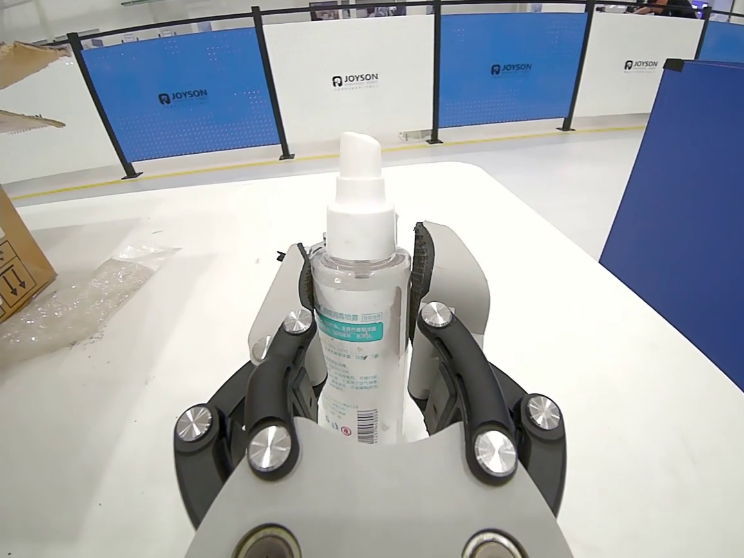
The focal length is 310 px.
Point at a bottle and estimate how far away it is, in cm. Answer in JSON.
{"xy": [362, 269], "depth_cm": 10.4}
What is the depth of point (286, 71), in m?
2.48
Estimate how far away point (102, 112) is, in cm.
236.6
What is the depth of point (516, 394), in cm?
7.8
